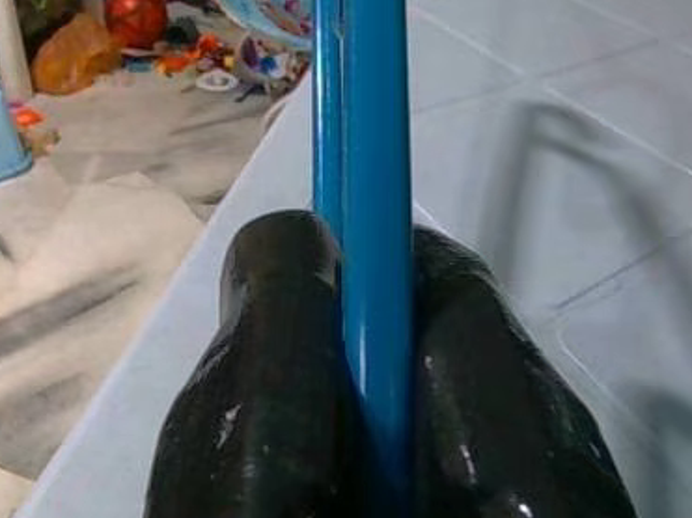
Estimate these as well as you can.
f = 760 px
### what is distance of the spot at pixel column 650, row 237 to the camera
25.9 cm

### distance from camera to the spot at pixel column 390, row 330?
7.0 cm

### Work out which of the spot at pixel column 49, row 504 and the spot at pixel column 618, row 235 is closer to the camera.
the spot at pixel column 49, row 504

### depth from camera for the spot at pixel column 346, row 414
6.6 cm

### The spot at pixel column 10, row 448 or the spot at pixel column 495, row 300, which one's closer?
the spot at pixel column 495, row 300

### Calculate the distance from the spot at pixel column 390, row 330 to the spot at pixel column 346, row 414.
0.9 cm

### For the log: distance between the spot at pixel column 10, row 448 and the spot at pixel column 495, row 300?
109.1 cm

